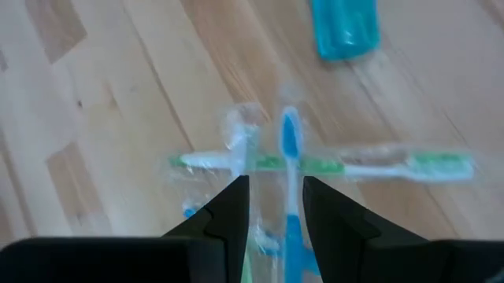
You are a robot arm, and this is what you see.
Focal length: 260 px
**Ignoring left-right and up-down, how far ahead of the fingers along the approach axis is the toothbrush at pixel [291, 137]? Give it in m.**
0.063 metres

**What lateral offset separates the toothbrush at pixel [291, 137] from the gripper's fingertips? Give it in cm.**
1.5 centimetres right

